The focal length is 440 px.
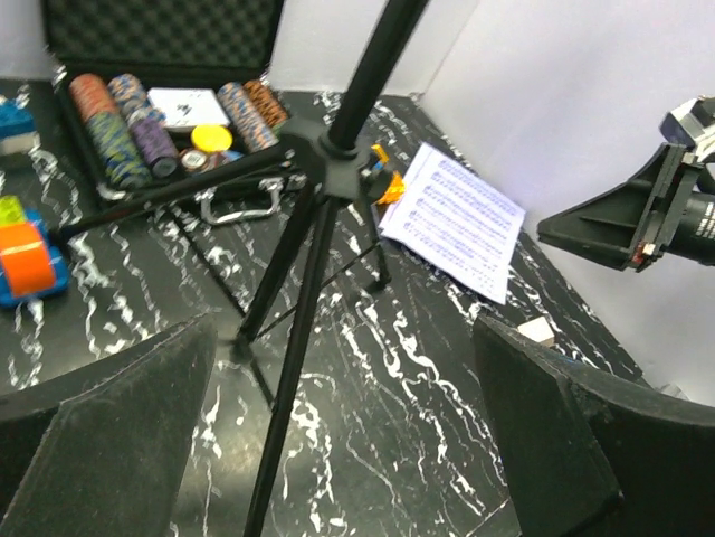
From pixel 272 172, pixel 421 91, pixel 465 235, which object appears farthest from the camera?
pixel 421 91

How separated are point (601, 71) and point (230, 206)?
614mm

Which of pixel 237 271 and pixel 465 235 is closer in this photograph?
pixel 237 271

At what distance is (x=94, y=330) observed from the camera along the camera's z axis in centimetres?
40.1

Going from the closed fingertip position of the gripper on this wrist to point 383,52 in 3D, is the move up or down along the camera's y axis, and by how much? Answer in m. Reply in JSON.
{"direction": "up", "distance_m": 0.129}

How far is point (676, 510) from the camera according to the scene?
0.06 metres

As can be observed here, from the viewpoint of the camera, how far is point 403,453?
454 millimetres

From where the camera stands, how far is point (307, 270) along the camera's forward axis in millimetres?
276

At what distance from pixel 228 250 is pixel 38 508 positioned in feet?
1.52

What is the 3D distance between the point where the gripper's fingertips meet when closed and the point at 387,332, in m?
0.40

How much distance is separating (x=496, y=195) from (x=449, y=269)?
0.26 metres

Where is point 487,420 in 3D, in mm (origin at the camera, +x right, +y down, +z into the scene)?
(166, 177, 524)

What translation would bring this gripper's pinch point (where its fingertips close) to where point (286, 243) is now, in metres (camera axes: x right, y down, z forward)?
(-0.045, -0.040, 0.178)

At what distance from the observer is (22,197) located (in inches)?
17.72

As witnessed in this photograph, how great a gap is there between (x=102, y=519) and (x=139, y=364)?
3.0cm

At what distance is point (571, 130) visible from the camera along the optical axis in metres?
0.74

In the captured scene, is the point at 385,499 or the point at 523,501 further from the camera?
the point at 385,499

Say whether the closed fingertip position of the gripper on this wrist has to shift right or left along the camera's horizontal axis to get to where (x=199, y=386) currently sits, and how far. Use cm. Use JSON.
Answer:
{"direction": "left", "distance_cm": 4.4}

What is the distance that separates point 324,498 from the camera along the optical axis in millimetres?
397

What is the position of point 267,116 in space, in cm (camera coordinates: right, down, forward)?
(-11.9, -22.6, 63.6)

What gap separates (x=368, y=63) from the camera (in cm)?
22.6

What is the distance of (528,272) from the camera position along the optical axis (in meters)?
0.74

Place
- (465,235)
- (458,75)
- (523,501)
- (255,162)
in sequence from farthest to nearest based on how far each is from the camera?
(458,75) → (465,235) → (255,162) → (523,501)

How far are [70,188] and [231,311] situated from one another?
0.23 metres

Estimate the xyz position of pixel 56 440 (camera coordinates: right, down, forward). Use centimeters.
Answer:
(-4.6, 2.6, 6.8)

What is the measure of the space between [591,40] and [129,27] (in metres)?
0.68

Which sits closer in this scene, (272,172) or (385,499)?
(385,499)
